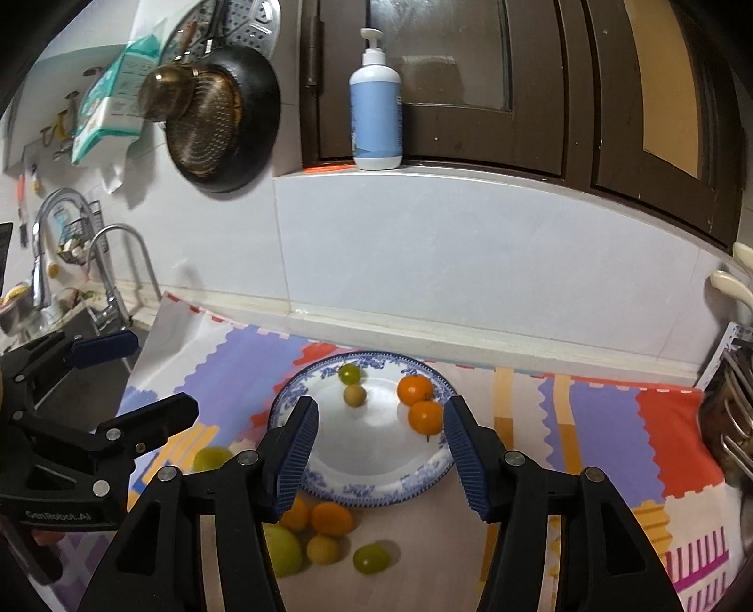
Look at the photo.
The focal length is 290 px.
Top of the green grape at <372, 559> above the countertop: 0.025 m
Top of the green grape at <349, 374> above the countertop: 0.023 m
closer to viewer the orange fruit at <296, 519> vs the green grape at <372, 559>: The green grape
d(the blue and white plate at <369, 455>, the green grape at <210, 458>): 0.159 m
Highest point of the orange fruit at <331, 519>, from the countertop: 0.028 m
